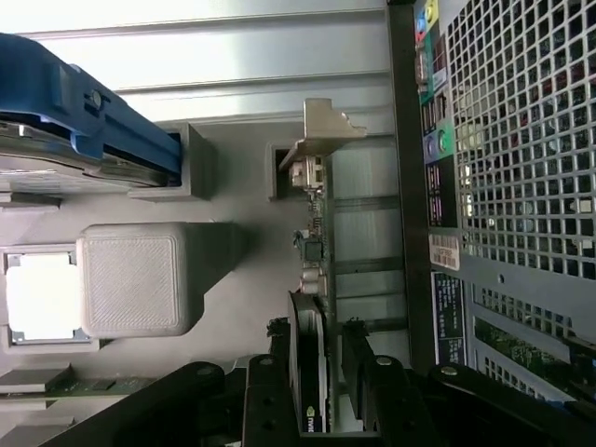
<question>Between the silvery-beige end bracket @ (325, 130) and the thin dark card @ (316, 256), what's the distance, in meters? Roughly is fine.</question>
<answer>0.07m</answer>
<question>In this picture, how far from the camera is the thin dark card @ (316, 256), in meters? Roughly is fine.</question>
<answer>0.16m</answer>
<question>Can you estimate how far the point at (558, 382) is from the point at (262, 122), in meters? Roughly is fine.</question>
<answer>0.19m</answer>
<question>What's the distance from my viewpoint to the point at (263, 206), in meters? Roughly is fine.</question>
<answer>0.23m</answer>
